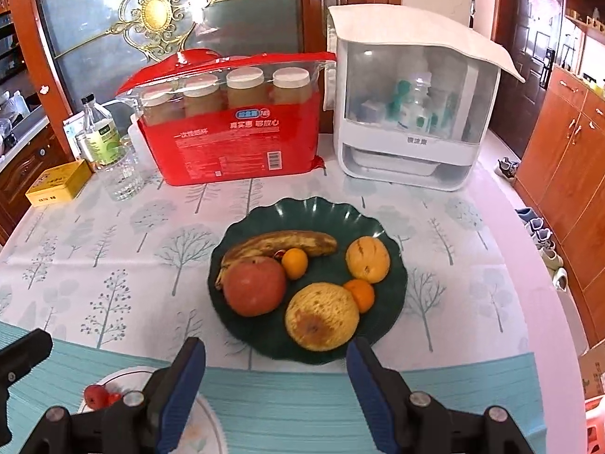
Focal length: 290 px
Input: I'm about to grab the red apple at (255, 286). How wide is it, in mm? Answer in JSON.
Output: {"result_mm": 70}
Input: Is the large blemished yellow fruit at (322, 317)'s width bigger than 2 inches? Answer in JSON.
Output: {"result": true}
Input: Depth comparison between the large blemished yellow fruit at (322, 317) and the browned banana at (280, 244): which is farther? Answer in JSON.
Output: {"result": "browned banana"}
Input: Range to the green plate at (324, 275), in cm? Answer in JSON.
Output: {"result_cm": 34.4}
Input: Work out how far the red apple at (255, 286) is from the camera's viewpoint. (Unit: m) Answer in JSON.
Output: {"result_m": 0.287}
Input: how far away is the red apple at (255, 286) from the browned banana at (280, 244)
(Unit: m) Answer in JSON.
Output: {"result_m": 0.076}
